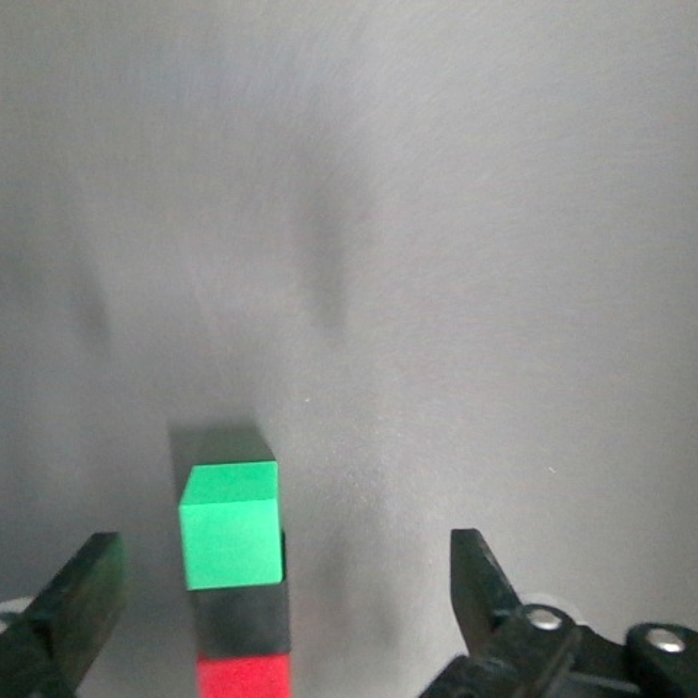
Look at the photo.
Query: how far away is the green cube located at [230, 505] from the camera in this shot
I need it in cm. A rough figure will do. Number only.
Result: 20
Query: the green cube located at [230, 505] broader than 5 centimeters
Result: no
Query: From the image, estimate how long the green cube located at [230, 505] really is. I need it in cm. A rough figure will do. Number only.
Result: 5
